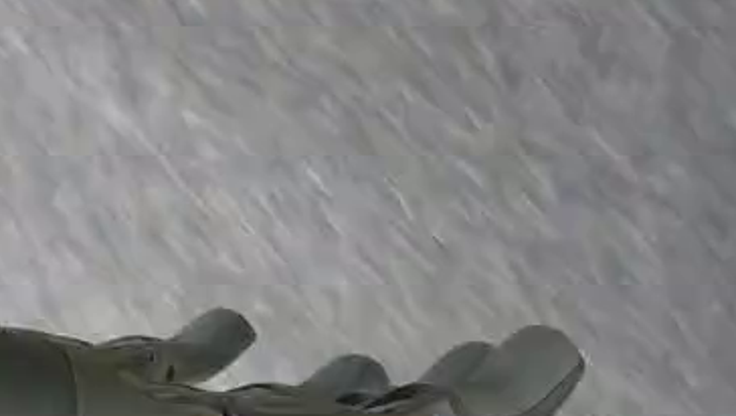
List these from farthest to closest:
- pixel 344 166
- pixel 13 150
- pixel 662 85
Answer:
1. pixel 13 150
2. pixel 344 166
3. pixel 662 85

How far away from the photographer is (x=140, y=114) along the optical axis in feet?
2.71

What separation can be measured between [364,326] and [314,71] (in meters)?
0.24

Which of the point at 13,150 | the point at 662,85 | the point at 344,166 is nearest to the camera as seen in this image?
the point at 662,85

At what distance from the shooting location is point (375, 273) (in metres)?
0.77

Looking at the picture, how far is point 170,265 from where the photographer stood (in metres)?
0.89

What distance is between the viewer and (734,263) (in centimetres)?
61.3

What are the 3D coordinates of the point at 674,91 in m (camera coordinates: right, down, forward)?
(0.202, -0.077, 0.587)

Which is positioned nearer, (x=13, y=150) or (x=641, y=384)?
(x=641, y=384)

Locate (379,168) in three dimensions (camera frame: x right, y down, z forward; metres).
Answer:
(0.008, -0.032, 0.724)

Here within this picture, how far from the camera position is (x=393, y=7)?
0.66 m

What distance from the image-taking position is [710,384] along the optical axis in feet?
2.16

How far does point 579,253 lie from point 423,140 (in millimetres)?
148

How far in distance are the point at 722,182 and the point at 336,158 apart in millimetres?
303

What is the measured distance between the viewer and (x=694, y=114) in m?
0.59

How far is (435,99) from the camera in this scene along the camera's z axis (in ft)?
2.21

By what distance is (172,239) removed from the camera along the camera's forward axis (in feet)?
2.87

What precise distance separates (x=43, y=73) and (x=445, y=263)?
0.45 m

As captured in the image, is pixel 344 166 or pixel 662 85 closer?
pixel 662 85

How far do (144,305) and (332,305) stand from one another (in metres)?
0.25

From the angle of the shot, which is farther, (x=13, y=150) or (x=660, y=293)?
(x=13, y=150)

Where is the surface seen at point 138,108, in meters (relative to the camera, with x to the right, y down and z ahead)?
(-0.218, -0.095, 0.825)

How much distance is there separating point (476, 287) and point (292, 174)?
0.19m
